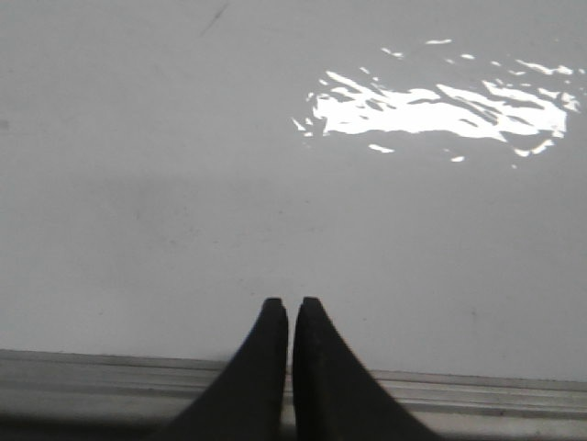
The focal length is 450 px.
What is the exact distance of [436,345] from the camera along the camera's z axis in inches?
6.72

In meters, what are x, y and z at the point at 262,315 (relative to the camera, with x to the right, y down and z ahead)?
(-0.007, 0.025, 0.101)

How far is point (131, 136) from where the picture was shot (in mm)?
195

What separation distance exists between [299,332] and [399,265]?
96 mm

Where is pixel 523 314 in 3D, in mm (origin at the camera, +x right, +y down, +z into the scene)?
(88, 43, 175)

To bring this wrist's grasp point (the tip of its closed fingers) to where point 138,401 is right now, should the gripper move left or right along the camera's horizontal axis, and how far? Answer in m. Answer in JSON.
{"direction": "left", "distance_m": 0.051}

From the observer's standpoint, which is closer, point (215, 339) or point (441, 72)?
point (215, 339)

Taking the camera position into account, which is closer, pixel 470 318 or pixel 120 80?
pixel 470 318

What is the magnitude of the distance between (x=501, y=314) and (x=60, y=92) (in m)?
0.204

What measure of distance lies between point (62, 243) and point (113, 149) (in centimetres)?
4.4

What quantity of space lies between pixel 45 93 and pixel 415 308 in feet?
0.591

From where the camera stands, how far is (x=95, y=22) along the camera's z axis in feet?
0.673

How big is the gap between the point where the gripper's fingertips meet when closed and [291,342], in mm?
31

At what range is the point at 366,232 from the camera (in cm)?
18.7

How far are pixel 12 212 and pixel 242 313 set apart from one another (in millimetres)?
106

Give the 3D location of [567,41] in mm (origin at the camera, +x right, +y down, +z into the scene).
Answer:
(120, -71, 201)

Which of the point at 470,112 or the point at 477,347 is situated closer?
the point at 477,347

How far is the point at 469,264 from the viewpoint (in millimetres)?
183

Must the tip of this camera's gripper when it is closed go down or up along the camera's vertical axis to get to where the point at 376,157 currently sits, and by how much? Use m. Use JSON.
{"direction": "up", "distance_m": 0.052}

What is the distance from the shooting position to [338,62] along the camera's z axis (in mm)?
201

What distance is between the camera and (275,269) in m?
0.183

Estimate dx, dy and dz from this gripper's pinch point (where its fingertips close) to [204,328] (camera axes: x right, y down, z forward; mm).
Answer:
(-33, 15, 55)

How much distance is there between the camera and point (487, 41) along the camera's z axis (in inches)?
7.95

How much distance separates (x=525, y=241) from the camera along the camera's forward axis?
185 millimetres
